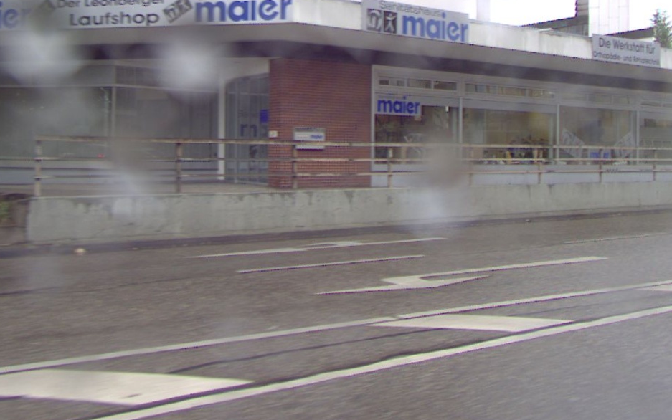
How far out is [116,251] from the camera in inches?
425

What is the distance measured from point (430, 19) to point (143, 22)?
606 cm

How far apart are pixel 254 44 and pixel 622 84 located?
12718 mm

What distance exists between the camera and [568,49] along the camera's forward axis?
18117 millimetres

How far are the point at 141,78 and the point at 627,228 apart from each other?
410 inches

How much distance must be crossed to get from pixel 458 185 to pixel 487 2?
620cm

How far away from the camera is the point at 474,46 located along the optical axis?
16.9 meters

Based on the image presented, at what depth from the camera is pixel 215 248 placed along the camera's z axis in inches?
471

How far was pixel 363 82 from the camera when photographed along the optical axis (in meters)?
16.1

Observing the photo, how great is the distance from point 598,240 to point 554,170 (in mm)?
9455

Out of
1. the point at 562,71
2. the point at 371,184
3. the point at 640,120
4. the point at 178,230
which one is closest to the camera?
the point at 178,230

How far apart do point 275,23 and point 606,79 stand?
39.5 feet

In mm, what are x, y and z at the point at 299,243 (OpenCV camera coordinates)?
(-700, 576, 13095)

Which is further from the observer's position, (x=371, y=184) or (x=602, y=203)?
(x=602, y=203)

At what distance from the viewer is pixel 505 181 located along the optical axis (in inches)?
655

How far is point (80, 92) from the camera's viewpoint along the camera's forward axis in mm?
15391

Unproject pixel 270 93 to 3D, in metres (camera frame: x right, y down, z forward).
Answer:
(-1.43, -2.39, 14.90)

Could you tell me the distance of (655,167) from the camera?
23.8 metres

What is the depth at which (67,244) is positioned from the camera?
10131 mm

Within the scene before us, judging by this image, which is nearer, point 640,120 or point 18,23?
point 18,23

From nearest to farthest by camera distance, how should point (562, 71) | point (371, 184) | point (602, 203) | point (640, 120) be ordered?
point (371, 184)
point (602, 203)
point (562, 71)
point (640, 120)

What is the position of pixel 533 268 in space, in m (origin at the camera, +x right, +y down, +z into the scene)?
(2.24, 0.63, 8.68)

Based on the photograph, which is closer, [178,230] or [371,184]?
[178,230]
